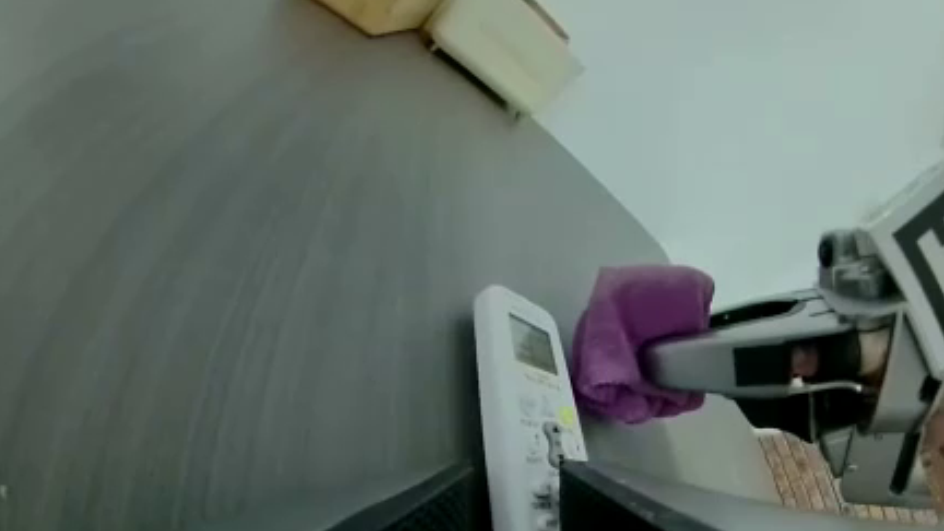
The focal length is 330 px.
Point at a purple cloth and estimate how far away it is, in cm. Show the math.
Position in the image: (641, 304)
Opposite edges: (632, 423), (648, 264)
Span in pixels = √((648 − 632)² + (423 − 264)²) = 160 px
Actual span ≈ 9.1 cm
Distance from the camera = focal length × actual span ÷ span in pixels = 330 × 9.1 ÷ 160 = 18.8 cm
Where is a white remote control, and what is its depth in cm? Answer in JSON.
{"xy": [525, 385], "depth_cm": 13.1}
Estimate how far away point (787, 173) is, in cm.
78.5
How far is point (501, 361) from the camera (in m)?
0.12
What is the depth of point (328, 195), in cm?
13.0
